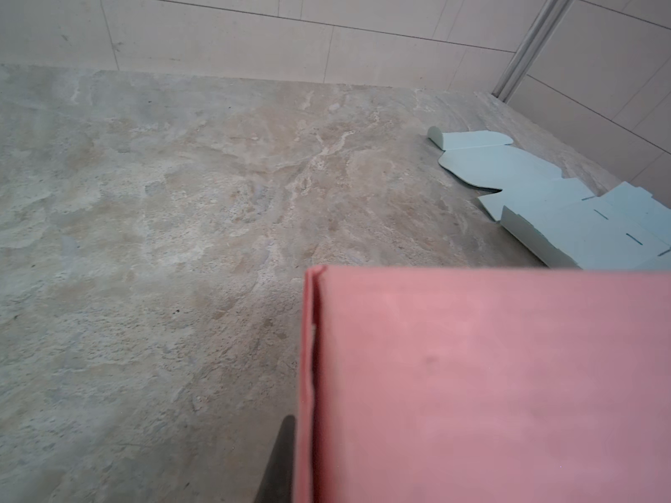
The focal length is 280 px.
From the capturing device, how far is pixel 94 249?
0.191m

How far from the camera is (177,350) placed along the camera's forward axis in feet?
0.536

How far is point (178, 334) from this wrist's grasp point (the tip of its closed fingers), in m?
0.121

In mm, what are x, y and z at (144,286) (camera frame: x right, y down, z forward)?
(-136, 23, 184)

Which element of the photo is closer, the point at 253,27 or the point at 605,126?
the point at 253,27

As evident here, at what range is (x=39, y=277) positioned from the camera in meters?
0.167

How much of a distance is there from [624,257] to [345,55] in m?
0.496

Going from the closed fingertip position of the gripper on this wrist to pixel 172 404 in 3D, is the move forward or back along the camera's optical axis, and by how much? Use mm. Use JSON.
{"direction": "forward", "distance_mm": 54}

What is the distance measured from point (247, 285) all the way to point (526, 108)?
786 mm

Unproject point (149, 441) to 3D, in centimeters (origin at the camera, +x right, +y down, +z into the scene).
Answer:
(-9.7, 9.2, 13.1)

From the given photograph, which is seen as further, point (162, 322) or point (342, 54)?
point (342, 54)

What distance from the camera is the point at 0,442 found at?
0.113 metres

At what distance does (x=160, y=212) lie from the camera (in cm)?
23.0

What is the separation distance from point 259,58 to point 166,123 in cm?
23.2

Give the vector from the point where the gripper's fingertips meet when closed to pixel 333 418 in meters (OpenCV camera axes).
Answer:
(0.011, -0.029, -0.043)

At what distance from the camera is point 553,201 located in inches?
16.56

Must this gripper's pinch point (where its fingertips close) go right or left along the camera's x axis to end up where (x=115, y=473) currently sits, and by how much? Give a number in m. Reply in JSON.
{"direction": "left", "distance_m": 0.095}

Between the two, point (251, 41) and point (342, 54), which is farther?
point (342, 54)

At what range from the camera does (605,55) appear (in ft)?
1.978

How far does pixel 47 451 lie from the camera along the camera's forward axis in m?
0.117

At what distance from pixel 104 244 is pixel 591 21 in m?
0.871

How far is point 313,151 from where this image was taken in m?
0.358

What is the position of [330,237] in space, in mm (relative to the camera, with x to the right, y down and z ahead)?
(-7, -11, 266)

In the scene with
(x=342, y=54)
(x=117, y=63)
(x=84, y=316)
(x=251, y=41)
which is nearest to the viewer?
(x=84, y=316)

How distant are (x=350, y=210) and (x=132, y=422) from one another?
240 millimetres

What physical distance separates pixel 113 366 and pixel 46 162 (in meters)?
0.211

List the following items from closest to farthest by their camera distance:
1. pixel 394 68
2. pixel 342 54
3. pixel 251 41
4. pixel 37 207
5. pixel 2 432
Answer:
pixel 2 432 < pixel 37 207 < pixel 251 41 < pixel 342 54 < pixel 394 68
